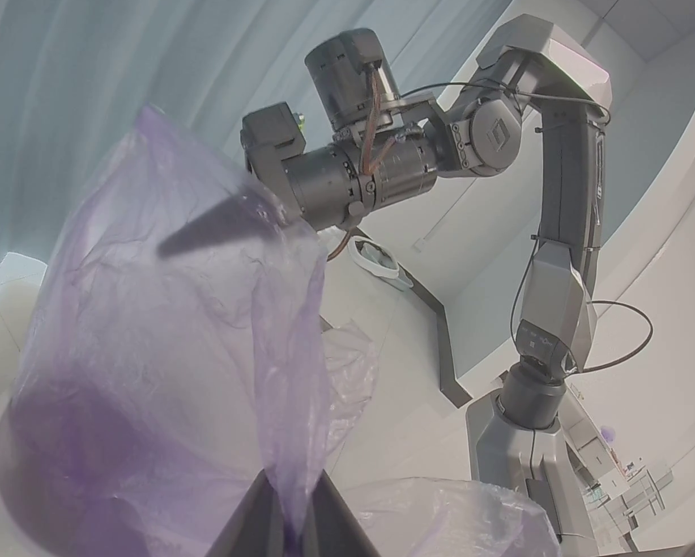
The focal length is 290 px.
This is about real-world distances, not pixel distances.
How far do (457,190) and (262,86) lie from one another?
168.1 cm

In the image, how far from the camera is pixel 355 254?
1918 millimetres

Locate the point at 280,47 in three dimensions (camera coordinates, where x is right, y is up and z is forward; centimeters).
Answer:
(-13.5, 56.7, 61.1)

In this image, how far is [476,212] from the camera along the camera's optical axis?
2033mm

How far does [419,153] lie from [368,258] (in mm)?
1749

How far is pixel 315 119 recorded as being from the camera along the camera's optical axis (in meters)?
0.973

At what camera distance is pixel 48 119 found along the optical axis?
29.6cm

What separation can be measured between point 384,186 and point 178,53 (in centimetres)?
56.4

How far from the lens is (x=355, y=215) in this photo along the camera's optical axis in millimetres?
214

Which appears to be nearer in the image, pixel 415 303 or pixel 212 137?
pixel 212 137

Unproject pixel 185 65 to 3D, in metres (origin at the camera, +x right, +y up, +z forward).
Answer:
(-0.296, 0.439, 0.463)

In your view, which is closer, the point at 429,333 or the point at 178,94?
the point at 178,94

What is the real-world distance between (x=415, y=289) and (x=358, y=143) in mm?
2156

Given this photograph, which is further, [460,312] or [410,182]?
[460,312]

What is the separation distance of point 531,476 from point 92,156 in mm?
813

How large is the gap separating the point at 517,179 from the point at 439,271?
851mm

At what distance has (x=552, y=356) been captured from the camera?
0.318m

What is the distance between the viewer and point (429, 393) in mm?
1263

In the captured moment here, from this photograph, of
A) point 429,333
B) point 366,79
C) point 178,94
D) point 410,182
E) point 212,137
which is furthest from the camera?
point 429,333

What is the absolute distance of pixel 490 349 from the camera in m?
1.282

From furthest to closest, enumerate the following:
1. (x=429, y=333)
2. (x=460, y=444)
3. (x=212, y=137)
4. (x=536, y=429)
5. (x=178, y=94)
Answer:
1. (x=429, y=333)
2. (x=460, y=444)
3. (x=212, y=137)
4. (x=178, y=94)
5. (x=536, y=429)

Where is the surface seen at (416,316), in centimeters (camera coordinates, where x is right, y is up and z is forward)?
(45.1, -24.1, 191.2)

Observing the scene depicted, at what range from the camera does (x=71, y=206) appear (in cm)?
39.0
